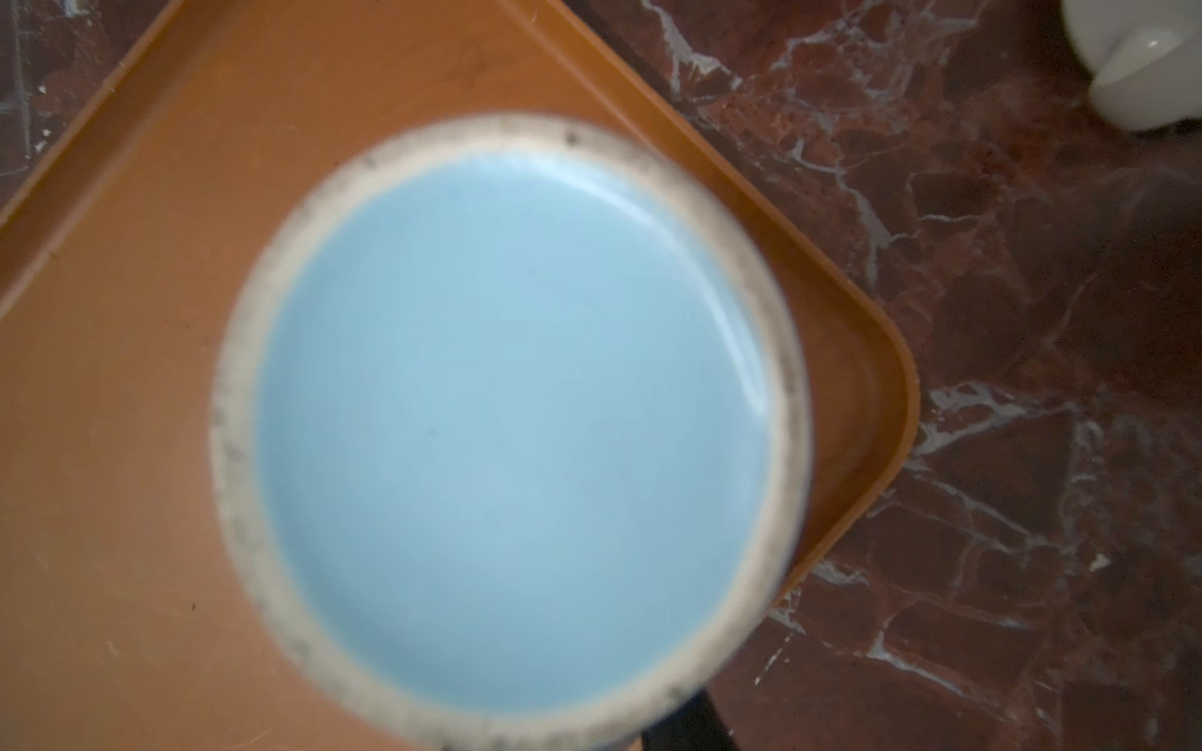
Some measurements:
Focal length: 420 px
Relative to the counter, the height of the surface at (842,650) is 0.000 m.
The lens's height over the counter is 0.148 m.
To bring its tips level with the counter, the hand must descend 0.054 m.
